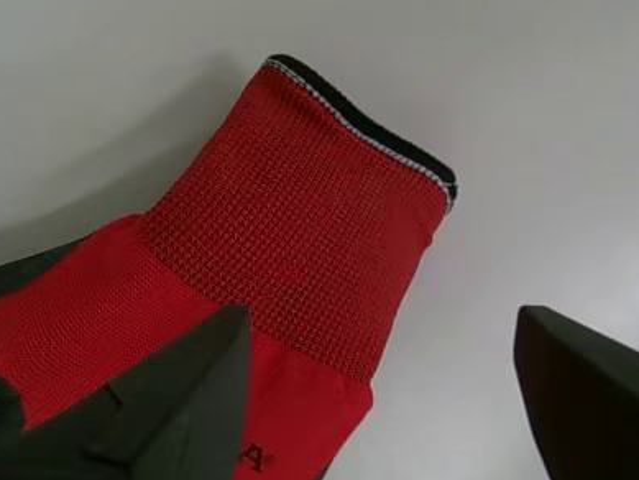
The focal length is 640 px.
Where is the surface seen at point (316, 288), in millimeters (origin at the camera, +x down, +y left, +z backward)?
(14, 1, -183)

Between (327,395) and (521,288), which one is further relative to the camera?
(521,288)

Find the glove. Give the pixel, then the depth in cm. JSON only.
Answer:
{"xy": [276, 253], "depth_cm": 17.9}

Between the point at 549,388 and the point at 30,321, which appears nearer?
the point at 549,388

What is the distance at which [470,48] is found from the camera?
0.838 feet

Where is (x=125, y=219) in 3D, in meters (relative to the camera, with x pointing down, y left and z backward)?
(-0.006, 0.054, -0.179)

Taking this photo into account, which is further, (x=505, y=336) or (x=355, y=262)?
(x=505, y=336)

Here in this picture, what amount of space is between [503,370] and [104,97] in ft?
0.58

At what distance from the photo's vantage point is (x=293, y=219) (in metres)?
0.18

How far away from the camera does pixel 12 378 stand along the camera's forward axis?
16.2cm

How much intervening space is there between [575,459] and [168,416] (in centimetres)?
5.4

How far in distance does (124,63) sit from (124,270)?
72 mm

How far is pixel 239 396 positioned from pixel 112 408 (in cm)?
2.9

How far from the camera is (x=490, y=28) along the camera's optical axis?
0.849ft

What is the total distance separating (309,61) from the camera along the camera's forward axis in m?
0.23

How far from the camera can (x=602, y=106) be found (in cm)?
27.8

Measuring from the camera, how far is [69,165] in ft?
0.63

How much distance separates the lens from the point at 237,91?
0.706 ft
